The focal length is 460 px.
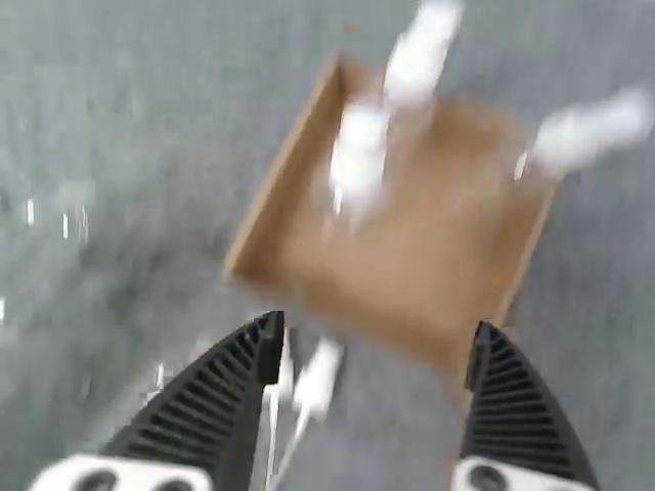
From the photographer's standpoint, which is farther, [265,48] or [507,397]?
[265,48]

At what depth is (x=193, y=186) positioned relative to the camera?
34.1 centimetres

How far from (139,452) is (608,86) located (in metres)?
0.41

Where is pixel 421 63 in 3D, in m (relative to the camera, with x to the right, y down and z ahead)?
(0.048, -0.102, 0.259)

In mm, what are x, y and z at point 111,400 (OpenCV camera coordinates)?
(-148, 101, 304)

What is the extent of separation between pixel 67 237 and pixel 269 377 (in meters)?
0.28

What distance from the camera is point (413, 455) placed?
29.0cm

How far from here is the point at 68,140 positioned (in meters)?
0.36

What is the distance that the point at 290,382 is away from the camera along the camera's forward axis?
0.992 feet

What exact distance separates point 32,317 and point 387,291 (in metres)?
0.25

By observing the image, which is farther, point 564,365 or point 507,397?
point 564,365

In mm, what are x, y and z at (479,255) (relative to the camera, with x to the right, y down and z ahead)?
(102, 6, 328)

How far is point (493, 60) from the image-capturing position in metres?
0.37

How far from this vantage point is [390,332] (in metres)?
0.32

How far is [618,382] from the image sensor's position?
0.29 meters

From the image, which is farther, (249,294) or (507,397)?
(249,294)

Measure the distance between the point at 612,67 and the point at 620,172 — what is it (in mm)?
110

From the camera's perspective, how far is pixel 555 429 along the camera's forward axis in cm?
8.8

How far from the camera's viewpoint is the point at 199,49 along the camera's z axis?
0.38 metres

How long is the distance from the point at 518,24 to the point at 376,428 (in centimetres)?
32.8

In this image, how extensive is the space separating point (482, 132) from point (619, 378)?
0.610 feet
